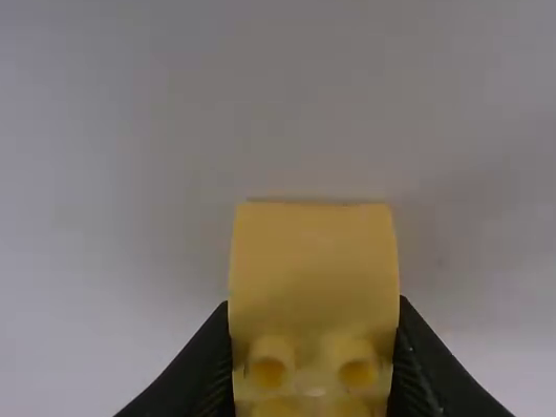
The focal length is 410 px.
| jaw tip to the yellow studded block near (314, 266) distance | 0.025 m |
